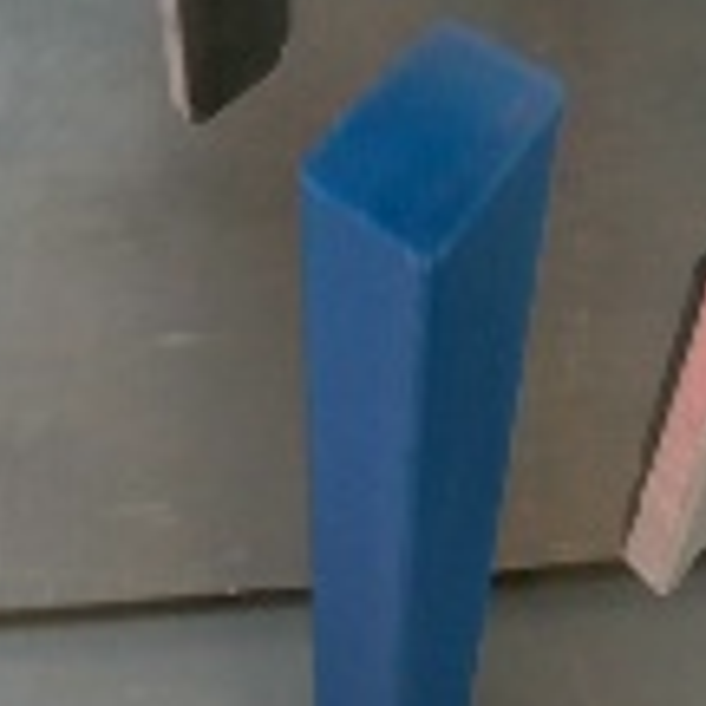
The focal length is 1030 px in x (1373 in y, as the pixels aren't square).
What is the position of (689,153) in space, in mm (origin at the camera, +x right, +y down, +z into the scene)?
(85, -37, 260)

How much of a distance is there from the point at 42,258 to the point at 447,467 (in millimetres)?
140

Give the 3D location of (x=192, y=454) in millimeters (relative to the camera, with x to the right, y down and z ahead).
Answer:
(-40, 19, 259)

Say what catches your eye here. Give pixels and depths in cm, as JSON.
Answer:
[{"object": "bar", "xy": [415, 480], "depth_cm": 14.1}]

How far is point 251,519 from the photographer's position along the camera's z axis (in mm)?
261

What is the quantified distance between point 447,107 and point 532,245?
0.070ft

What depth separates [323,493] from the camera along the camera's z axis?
156 mm

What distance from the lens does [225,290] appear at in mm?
256

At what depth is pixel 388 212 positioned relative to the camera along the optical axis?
0.400ft

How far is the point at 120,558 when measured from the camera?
0.853ft

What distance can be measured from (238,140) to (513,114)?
13.1cm

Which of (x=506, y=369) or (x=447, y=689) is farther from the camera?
(x=447, y=689)

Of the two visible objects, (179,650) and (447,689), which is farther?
(179,650)

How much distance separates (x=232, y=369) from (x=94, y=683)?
7.0 centimetres

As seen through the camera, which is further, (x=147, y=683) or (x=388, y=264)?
(x=147, y=683)

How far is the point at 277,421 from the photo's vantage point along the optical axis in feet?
0.852

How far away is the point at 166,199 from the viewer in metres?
0.254

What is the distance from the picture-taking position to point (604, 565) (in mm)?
277
